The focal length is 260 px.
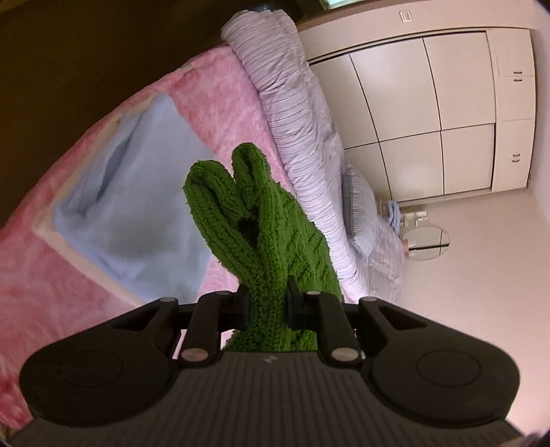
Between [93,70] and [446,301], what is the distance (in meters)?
2.812

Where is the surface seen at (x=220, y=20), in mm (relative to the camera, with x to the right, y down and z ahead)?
(-392, -1601, 1524)

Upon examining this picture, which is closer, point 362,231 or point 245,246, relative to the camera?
point 245,246

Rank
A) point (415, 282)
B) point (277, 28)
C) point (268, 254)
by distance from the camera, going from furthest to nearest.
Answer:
point (415, 282) > point (277, 28) > point (268, 254)

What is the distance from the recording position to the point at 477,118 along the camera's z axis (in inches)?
63.81

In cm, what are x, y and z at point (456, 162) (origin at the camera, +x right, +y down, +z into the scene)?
(187.7, -62.7, 204.3)

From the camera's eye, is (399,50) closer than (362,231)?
No

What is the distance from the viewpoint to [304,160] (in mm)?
798

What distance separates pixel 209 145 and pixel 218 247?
1.450ft

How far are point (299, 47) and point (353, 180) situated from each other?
665 millimetres

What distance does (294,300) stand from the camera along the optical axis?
10.9cm

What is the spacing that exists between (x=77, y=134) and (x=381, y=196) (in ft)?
8.899

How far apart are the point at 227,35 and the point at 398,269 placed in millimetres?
1800

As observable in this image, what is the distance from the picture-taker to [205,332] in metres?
0.072

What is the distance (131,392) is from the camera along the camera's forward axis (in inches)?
1.69

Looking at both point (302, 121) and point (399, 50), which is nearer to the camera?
point (302, 121)

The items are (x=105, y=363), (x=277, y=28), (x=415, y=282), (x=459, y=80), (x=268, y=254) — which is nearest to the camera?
(x=105, y=363)

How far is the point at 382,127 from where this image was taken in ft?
6.661

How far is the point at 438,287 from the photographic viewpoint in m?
1.881

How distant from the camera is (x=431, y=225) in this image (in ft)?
7.551

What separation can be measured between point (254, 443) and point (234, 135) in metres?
0.644

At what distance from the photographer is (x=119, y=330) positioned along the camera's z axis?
0.212 ft

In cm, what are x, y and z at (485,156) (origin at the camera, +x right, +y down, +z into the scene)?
(217.6, -68.9, 185.4)
